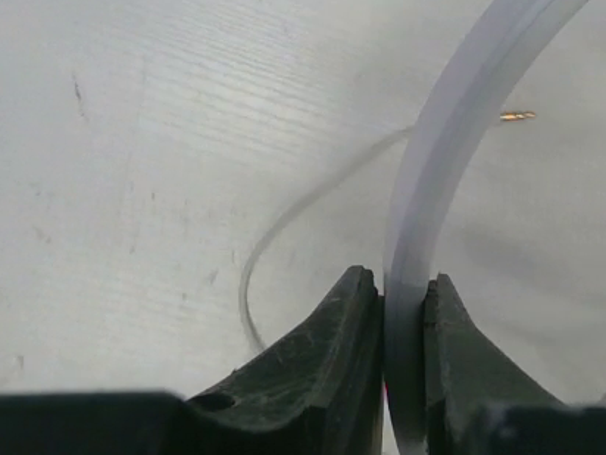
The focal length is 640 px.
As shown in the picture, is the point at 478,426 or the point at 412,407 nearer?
the point at 478,426

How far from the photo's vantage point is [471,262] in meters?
0.27

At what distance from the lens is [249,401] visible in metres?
0.08

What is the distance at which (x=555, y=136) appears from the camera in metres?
0.25

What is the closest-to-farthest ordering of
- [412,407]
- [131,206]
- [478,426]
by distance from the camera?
[478,426]
[412,407]
[131,206]

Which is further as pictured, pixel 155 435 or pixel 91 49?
pixel 91 49

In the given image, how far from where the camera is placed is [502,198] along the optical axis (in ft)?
0.85

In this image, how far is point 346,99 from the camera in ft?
0.85

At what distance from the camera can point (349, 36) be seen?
0.836 ft

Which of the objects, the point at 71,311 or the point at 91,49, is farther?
the point at 71,311

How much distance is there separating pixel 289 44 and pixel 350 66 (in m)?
0.03

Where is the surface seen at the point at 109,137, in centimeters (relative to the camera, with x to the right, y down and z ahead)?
(-7.5, -3.6, 27.3)

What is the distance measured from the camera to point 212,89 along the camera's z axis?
26.5 centimetres

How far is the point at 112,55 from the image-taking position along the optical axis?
0.875 ft

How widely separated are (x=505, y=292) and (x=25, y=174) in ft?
0.67

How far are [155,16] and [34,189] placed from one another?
0.280 ft

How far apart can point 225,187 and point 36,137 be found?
7.6 cm

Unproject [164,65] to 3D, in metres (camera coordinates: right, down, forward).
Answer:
(-0.053, -0.064, 0.265)

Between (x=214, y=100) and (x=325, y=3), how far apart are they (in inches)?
2.33

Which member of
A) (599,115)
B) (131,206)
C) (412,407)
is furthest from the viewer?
(131,206)

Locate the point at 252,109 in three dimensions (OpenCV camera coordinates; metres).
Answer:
(-0.019, -0.048, 0.265)

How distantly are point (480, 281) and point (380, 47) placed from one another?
0.352 feet

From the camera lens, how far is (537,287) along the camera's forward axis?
26.7cm
